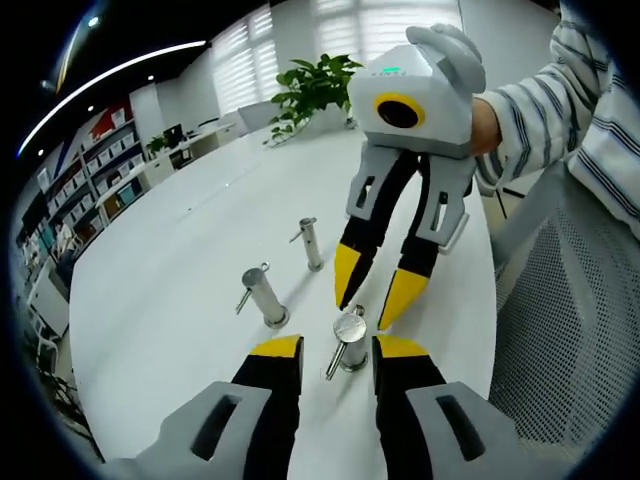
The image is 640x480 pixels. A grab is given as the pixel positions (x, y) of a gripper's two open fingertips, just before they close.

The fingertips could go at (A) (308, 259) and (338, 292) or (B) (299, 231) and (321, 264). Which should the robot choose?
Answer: B

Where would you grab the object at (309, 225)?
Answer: [[283, 265], [331, 234]]

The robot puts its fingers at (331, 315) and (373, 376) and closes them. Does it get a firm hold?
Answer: Yes

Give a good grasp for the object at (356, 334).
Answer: [[326, 329], [359, 372]]

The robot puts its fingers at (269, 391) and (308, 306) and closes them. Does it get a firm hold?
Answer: No

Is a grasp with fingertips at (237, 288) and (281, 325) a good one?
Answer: Yes

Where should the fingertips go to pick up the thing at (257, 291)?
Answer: [[235, 314], [293, 288]]

